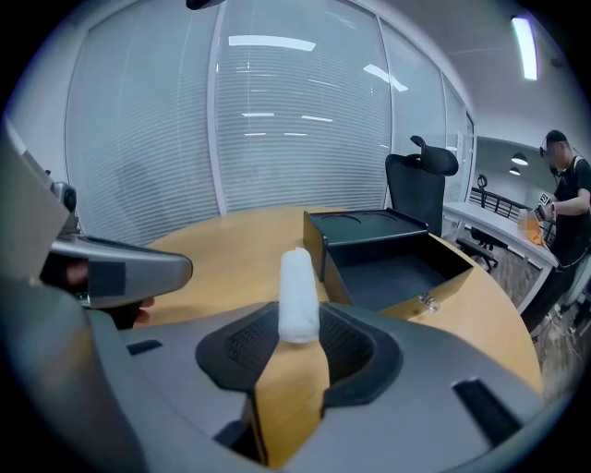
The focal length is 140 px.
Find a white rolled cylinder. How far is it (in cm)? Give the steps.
Position in the image: (299, 295)
Edge pixels: (279, 295), (317, 295)
Size in pixels = 317 - 279 = 38 px
Actual size ≈ 3.3 cm
Depth = focal length · actual size / size in pixels = 140 · 3.3 / 38 = 12.2 cm
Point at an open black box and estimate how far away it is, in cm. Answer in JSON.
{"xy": [391, 261], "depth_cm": 23.9}
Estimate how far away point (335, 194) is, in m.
0.789
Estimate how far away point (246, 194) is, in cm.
63.4
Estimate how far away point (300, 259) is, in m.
0.138
